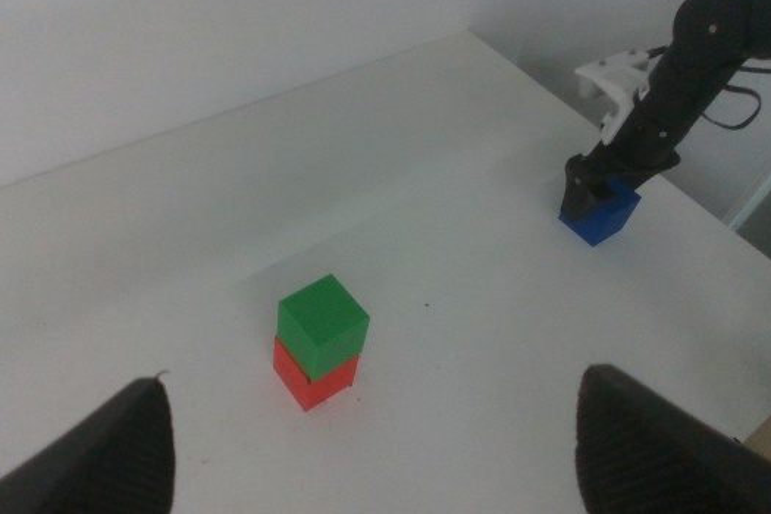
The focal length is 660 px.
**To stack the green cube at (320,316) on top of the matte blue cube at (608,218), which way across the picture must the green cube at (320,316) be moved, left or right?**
Right

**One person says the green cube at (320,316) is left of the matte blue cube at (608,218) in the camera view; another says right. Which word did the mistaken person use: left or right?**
Right

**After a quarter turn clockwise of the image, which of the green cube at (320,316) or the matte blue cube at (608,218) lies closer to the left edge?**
The green cube

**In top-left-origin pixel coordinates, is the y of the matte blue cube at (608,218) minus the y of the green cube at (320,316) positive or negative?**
Negative

